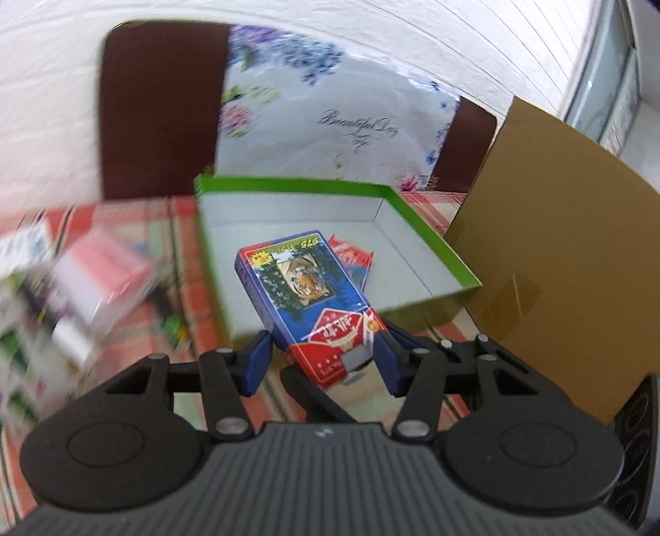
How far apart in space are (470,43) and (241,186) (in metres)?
0.57

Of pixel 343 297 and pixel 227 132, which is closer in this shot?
pixel 343 297

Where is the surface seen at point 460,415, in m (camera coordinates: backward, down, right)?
(-0.246, 0.142, 0.132)

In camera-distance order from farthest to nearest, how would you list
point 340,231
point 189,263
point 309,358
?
1. point 340,231
2. point 189,263
3. point 309,358

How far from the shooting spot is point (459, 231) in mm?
397

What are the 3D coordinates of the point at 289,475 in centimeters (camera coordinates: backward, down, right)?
(-4.7, 3.8, -0.6)

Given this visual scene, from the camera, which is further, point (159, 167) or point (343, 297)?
point (159, 167)

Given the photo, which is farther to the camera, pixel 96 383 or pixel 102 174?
pixel 102 174

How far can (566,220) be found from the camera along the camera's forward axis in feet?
0.78

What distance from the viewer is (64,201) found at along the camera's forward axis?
1.050ft

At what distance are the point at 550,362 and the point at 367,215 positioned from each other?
0.32 m

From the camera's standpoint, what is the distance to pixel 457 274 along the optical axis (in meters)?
0.34

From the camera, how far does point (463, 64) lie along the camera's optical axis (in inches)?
19.59

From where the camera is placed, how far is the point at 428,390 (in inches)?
2.94

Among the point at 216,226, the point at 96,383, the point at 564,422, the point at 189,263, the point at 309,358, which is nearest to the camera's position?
the point at 564,422

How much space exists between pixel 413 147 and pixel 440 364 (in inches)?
22.29

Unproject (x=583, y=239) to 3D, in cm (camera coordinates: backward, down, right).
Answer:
(-21.9, -2.6, 25.7)

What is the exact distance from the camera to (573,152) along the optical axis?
0.723 ft

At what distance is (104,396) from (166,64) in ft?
1.23

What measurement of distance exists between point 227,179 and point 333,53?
0.25m

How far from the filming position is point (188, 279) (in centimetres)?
28.7

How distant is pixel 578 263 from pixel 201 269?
0.39m

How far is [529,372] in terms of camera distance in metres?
0.08
